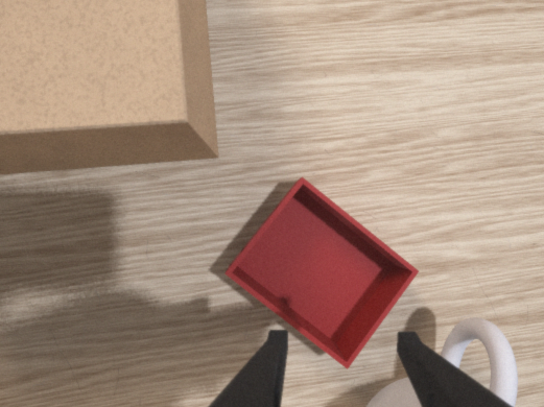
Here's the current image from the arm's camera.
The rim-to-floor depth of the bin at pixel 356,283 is 2.5 cm.
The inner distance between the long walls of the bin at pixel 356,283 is 5.4 cm.
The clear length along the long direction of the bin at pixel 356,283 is 7.0 cm.
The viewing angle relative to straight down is 2 deg.
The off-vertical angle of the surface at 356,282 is 90 deg.
